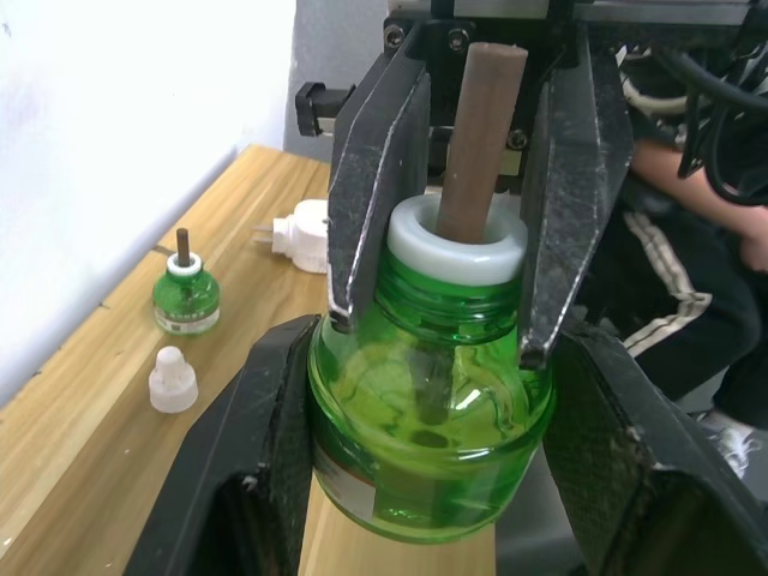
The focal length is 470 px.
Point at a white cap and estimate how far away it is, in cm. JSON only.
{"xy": [172, 378], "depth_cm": 25.2}
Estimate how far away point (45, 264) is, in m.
0.270
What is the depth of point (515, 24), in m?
0.098
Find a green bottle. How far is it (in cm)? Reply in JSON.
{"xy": [430, 420], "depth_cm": 7.1}
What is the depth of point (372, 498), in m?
0.076
